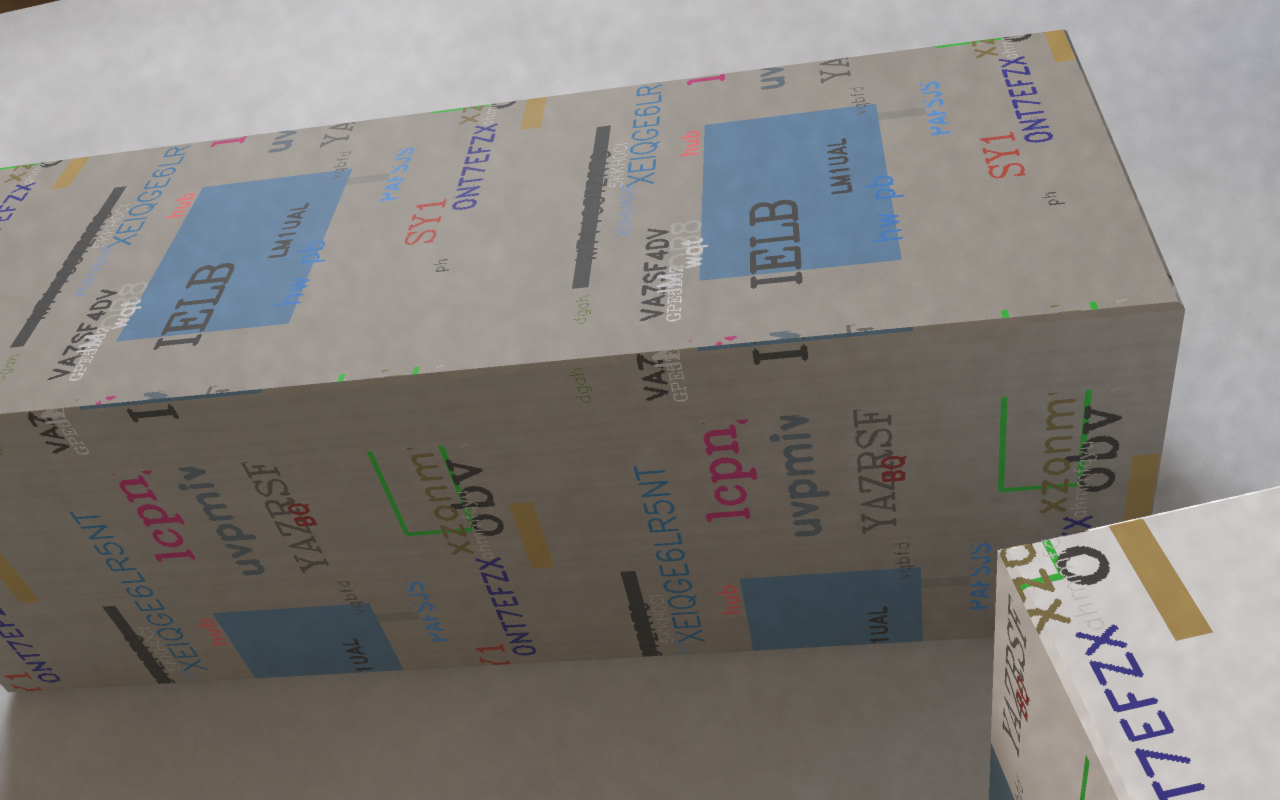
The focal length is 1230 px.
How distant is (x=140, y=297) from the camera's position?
8.12 inches

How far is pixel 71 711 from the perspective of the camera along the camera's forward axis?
0.777 feet

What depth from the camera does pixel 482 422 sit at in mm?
183

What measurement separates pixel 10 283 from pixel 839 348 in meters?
0.147

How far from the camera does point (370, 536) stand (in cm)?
20.3

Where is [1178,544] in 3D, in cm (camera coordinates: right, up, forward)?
(5.5, -1.5, 12.5)

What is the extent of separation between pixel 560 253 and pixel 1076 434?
83 mm

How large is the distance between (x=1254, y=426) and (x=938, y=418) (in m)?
0.097

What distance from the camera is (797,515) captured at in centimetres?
19.4

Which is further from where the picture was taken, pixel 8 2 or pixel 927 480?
pixel 8 2

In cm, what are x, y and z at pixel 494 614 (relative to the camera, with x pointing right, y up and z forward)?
(-2.6, -3.8, 21.6)

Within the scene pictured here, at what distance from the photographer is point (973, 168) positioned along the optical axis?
0.192 meters

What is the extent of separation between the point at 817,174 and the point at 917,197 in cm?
1.8

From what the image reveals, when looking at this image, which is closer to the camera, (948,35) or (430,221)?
(430,221)

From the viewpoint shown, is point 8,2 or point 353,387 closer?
point 353,387

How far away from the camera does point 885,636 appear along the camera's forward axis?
0.214m

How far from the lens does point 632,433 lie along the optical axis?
18.3 cm
